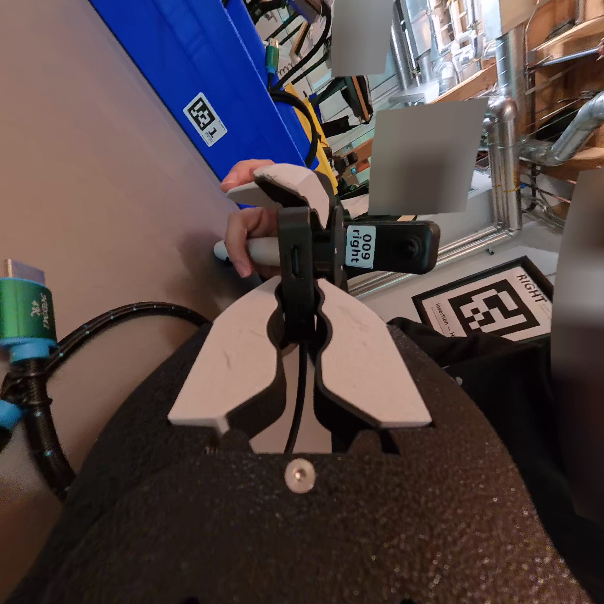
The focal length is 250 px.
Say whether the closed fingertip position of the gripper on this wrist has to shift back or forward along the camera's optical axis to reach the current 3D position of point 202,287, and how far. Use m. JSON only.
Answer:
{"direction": "forward", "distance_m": 0.076}

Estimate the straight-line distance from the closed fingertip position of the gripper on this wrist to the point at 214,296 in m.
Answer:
0.12

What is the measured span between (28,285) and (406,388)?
5.75 inches

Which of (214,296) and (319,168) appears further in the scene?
(319,168)

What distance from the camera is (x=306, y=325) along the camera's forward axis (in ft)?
0.38

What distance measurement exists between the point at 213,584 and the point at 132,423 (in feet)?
0.13

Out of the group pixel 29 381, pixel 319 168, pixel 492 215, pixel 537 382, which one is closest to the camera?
pixel 29 381

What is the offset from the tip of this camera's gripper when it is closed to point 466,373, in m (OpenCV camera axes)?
(0.233, 0.112, 0.216)

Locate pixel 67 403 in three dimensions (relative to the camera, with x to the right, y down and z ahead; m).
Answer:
(-0.104, 0.045, 0.113)

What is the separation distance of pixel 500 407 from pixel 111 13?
0.58 metres

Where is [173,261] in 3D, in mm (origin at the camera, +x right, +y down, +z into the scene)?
(-102, -32, 200)

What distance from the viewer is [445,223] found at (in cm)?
382.1

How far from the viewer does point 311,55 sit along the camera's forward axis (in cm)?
37.7

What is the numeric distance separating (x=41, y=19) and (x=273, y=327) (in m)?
0.28

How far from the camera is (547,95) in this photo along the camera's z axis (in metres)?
2.94

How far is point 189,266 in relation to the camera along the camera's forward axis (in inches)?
8.43

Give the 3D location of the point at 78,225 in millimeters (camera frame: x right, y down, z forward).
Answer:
(-129, -44, 146)

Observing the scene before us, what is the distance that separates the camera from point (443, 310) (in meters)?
0.74

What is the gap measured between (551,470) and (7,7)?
0.58 m

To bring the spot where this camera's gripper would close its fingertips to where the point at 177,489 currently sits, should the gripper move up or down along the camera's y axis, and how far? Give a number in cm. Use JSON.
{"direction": "down", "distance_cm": 4.6}

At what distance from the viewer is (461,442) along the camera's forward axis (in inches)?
2.29

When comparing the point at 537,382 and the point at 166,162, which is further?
the point at 537,382

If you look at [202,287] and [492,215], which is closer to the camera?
[202,287]

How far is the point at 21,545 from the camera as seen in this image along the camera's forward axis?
8.8 cm

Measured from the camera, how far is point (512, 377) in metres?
0.33

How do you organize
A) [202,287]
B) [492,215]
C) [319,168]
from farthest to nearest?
[492,215] > [319,168] > [202,287]

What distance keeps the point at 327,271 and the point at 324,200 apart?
56mm
